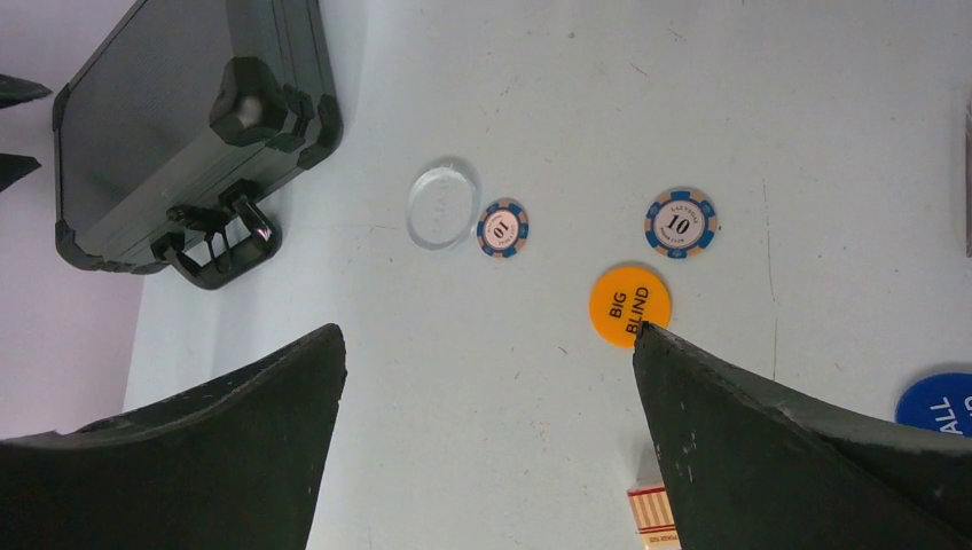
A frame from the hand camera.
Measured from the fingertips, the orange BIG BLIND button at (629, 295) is 172 millimeters away.
